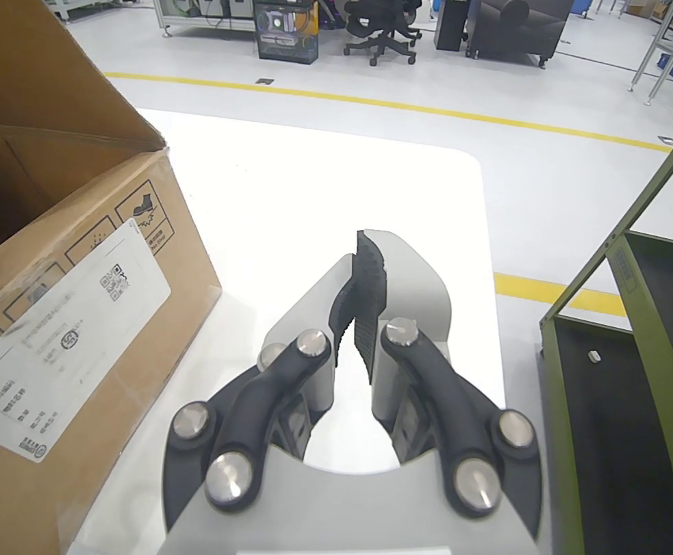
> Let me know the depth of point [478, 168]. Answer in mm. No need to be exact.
501
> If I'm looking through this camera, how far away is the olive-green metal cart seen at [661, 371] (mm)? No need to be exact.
449
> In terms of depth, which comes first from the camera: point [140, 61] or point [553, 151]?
point [553, 151]
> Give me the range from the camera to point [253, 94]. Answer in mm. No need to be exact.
2187
